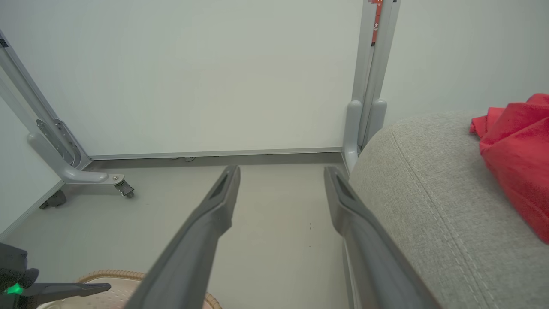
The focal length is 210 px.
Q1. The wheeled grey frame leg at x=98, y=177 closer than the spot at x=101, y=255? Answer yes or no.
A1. No.

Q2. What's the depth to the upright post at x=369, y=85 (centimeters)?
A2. Approx. 56 centimeters.

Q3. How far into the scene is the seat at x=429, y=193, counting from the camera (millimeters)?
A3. Approx. 197 millimeters.

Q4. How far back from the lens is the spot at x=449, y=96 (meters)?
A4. Approx. 0.55 meters.

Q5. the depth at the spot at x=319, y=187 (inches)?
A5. Approx. 26 inches.

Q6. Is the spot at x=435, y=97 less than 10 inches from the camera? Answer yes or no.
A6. No.

